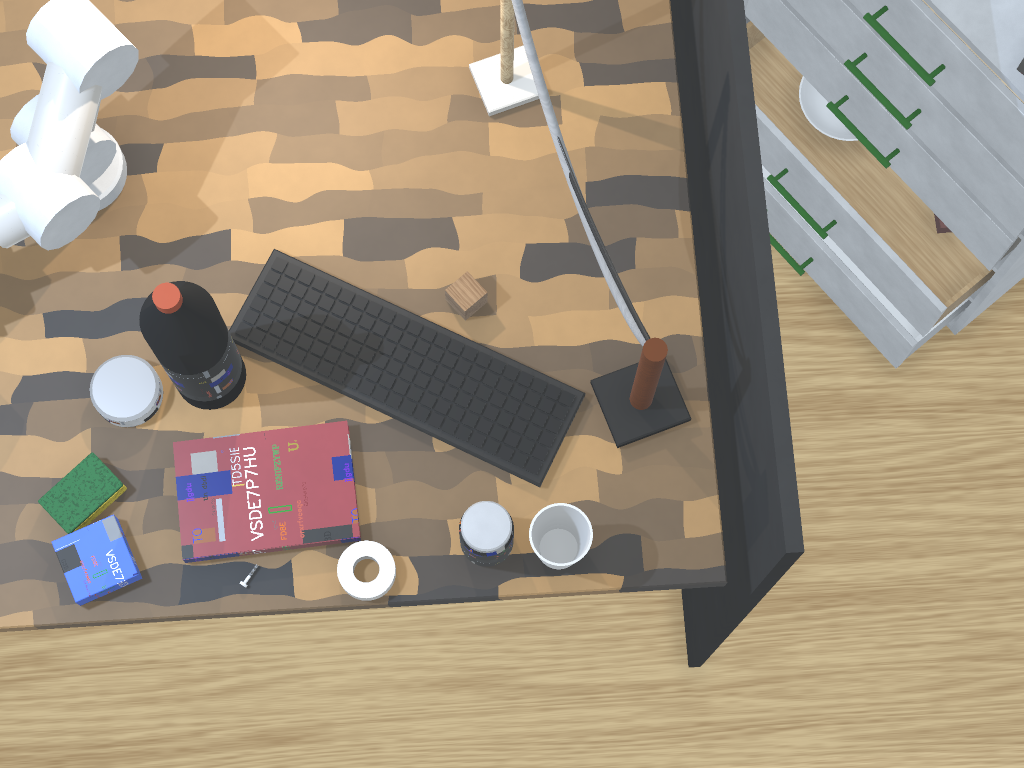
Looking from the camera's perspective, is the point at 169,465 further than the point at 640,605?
No

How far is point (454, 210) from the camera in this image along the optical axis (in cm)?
229.0

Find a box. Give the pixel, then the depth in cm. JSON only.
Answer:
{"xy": [96, 560], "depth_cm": 213.6}

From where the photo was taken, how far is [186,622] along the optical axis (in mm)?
2940

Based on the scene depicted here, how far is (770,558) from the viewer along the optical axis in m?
2.04

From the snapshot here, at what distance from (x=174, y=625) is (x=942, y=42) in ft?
4.96

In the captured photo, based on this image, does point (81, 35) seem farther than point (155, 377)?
No

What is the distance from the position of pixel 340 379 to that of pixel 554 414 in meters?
0.27

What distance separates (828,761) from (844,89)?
1.07 metres

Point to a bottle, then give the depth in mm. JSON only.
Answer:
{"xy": [193, 344], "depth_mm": 1986}

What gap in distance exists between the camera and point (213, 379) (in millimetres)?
2107

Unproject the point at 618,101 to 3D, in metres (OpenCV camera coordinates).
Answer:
(0.139, -0.367, 2.332)

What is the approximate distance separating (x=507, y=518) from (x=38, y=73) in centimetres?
86.8

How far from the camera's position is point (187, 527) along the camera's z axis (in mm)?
2154

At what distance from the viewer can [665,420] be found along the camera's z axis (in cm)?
220.1

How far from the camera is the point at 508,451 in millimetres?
2187

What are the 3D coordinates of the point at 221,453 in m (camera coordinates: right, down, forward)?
(-0.353, 0.084, 2.179)

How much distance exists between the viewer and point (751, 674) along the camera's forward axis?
2.92m

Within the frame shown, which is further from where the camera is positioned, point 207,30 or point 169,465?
point 207,30
